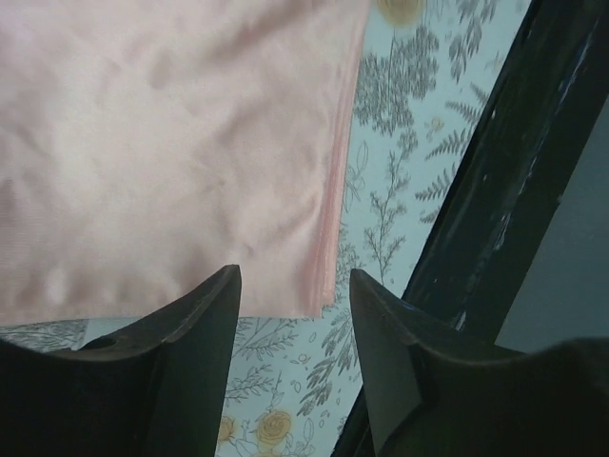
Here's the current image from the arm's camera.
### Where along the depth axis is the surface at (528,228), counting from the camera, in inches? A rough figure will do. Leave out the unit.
13

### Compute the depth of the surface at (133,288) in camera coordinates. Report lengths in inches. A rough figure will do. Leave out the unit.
8

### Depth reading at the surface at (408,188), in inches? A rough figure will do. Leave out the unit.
11

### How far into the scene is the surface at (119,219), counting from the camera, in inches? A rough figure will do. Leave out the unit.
8

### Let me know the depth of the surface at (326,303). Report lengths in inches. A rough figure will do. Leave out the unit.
11

